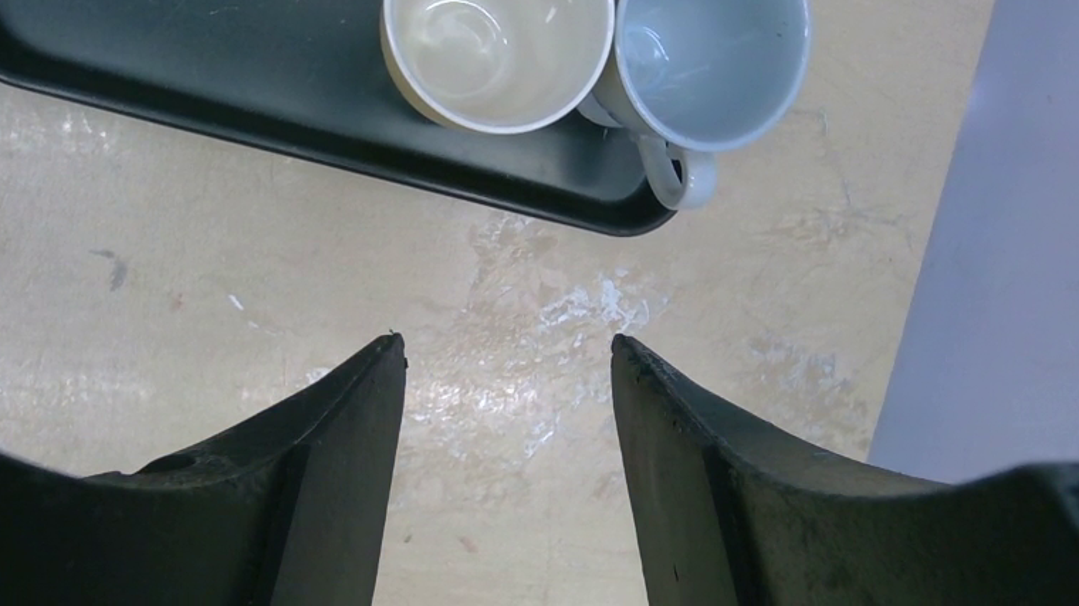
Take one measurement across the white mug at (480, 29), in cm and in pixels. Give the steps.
Real span: about 8.1 cm
Edges: (381, 29), (612, 29)
Span in the image = 612 - 381 = 231 px
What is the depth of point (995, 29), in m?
0.39
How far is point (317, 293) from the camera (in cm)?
31.3
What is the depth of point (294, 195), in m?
0.30
